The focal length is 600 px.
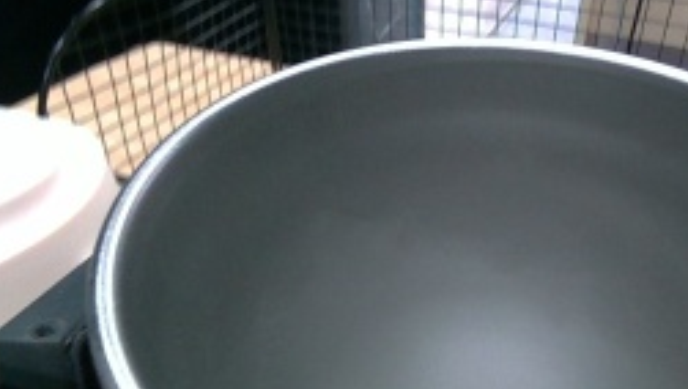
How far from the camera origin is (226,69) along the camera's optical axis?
657 mm

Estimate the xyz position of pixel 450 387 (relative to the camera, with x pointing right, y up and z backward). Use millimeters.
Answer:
(25, -45, -136)

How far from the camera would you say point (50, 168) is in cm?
16.9

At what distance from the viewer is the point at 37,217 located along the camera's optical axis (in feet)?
0.535

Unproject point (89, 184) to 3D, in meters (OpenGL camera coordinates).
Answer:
(-0.069, 0.003, -0.176)

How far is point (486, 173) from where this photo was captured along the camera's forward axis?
0.130 m

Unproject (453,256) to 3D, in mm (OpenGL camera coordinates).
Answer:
(26, -14, -137)

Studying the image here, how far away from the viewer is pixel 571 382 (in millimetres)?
125

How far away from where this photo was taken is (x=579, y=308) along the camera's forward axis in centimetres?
12.5

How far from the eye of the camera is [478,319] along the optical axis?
0.138 metres

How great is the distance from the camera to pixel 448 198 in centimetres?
13.3

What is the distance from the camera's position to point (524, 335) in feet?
0.438
